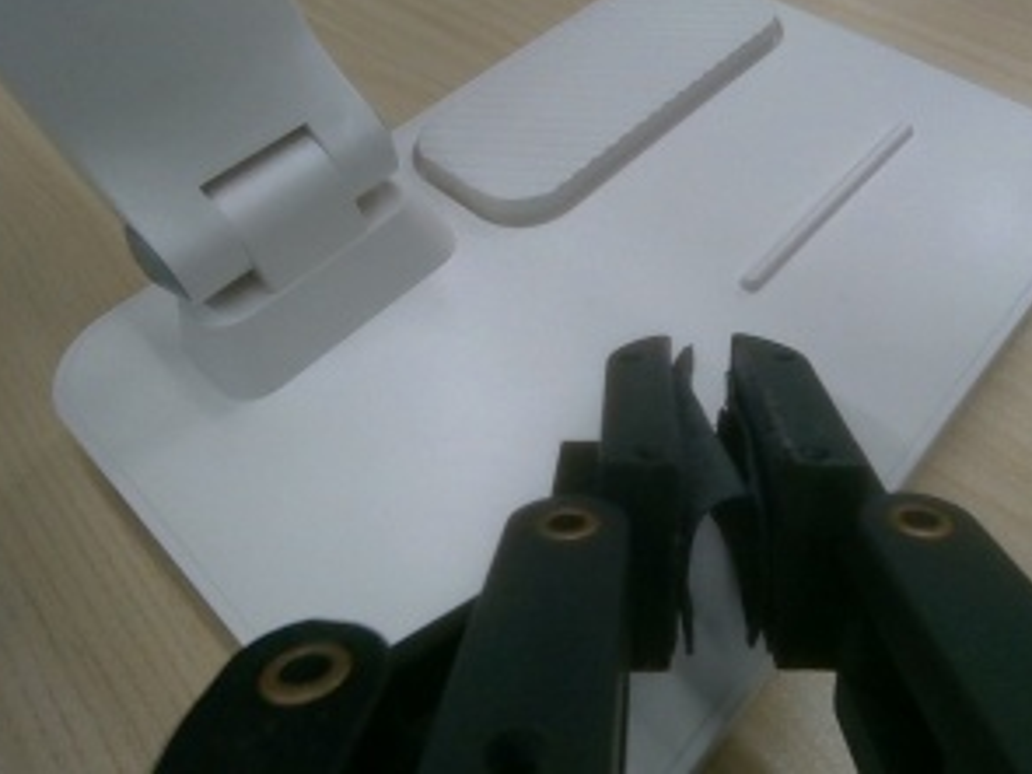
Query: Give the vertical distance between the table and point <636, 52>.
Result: 2.1 centimeters
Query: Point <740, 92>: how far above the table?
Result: 1.7 centimeters
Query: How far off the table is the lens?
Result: 11.5 centimeters
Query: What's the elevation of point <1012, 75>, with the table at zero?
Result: 0.0 centimeters
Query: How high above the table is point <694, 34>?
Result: 2.2 centimeters
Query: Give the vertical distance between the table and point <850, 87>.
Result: 1.6 centimeters
